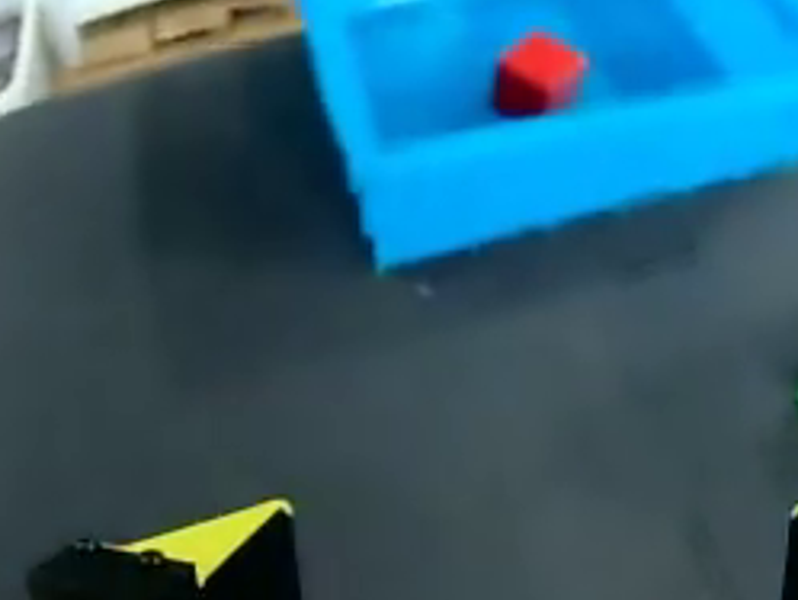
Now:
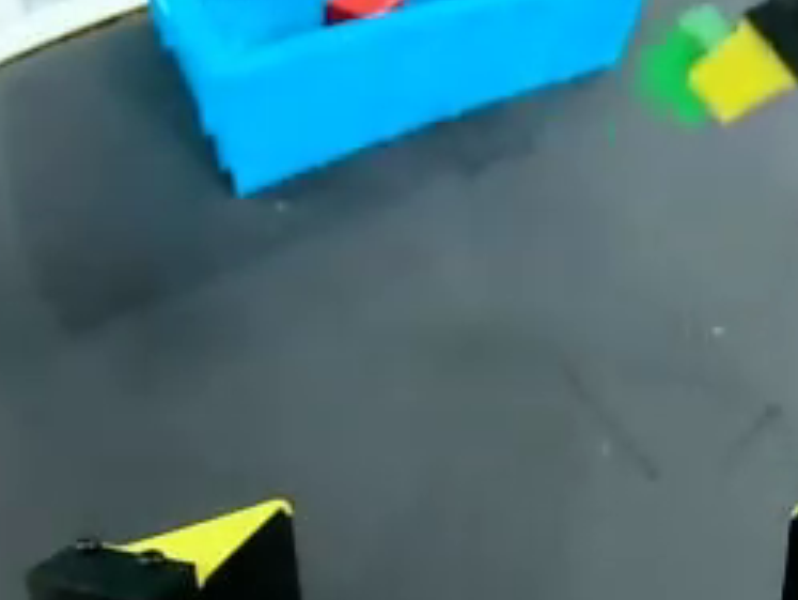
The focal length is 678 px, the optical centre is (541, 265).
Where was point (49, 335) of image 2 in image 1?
[163, 387]
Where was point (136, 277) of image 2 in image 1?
[260, 343]
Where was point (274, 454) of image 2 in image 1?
[376, 557]
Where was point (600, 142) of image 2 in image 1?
[767, 257]
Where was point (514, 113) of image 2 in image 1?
[682, 211]
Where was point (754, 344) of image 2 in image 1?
out of view
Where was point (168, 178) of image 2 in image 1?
[306, 234]
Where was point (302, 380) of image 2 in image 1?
[417, 486]
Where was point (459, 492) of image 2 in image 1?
out of view
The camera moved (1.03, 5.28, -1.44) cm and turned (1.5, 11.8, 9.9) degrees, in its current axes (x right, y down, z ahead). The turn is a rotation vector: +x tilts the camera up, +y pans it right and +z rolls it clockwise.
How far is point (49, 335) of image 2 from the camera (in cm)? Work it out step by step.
Match in image 1: (163, 387)
Lens distortion: too large to triangulate
Depth ≈ 20.3 cm
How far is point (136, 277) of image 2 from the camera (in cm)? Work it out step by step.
Match in image 1: (260, 343)
Lens distortion: too large to triangulate
Depth ≈ 22.7 cm
